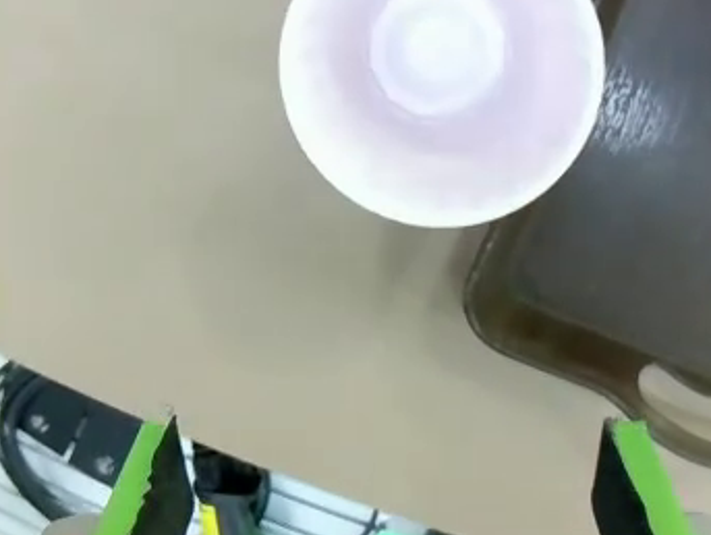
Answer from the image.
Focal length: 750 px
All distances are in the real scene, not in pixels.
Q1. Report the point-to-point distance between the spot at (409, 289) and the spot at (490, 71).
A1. 14.4 centimetres

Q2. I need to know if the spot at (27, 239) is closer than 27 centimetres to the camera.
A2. no

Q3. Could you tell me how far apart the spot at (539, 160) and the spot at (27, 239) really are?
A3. 27.0 centimetres

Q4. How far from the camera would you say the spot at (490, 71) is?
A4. 23.5 centimetres

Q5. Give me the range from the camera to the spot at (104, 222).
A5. 36.1 centimetres

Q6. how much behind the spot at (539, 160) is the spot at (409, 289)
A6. 12.9 centimetres

